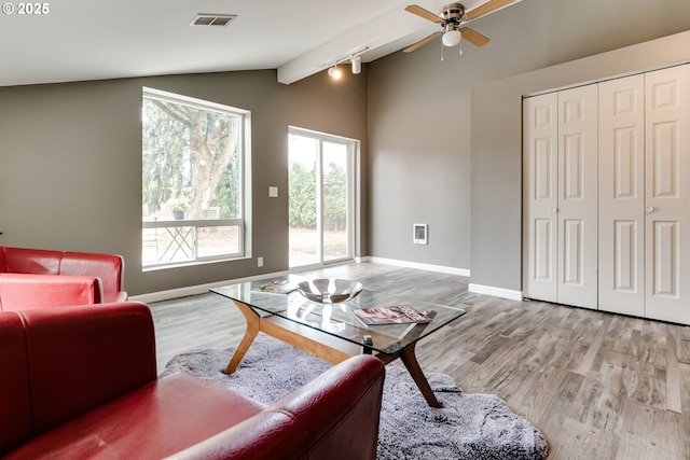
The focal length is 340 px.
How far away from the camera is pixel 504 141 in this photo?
3.81 metres

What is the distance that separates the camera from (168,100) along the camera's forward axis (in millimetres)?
3803

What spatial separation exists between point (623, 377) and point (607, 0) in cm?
395

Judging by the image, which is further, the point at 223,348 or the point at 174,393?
the point at 223,348

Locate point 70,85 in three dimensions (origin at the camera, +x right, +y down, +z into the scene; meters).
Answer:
(-2.42, -1.27, 3.03)

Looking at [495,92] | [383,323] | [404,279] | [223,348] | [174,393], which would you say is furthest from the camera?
[404,279]

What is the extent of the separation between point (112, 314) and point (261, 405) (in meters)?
0.56

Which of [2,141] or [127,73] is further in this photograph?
[127,73]

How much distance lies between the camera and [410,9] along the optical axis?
8.73ft

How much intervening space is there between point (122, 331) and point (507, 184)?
3.78 m

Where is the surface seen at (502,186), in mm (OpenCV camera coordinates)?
(1763, -481, 3846)

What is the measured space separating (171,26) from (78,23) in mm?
637

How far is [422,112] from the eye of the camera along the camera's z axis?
18.0ft

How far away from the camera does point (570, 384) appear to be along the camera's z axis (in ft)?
6.51

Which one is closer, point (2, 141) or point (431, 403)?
point (431, 403)

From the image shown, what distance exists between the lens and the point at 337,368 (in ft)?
2.25

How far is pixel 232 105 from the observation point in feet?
13.9

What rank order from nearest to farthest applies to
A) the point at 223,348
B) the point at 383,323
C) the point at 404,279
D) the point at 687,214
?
the point at 383,323
the point at 223,348
the point at 687,214
the point at 404,279

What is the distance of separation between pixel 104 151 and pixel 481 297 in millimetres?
4131

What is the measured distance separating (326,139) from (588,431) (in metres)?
5.02

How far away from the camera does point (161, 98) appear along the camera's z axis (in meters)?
3.73

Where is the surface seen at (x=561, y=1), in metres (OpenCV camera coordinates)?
(2.51, -2.66, 4.00)

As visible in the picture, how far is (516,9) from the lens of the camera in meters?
4.35
